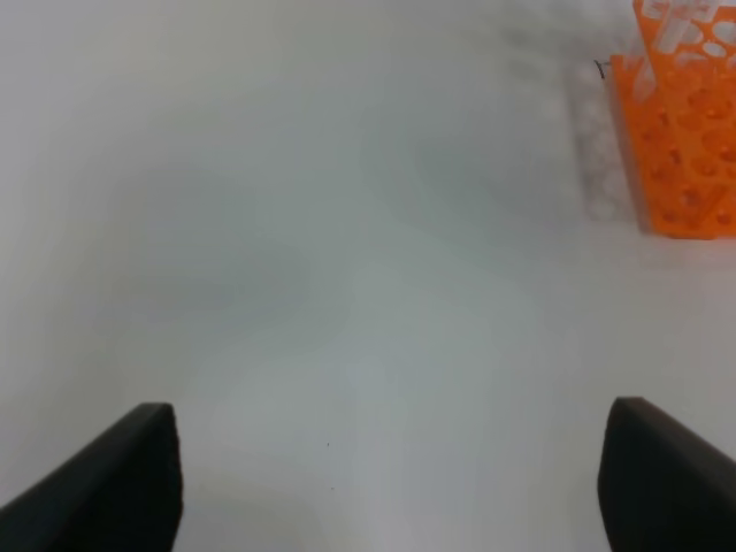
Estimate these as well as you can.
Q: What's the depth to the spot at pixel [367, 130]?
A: 483 millimeters
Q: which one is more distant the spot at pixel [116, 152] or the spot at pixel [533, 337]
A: The spot at pixel [116, 152]
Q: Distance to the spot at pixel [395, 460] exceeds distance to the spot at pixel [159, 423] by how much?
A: 221 millimeters
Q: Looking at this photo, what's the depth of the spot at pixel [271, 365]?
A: 361 millimeters
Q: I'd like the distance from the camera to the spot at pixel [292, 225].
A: 422 millimeters
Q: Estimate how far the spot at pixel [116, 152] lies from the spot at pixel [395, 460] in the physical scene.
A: 267 millimeters
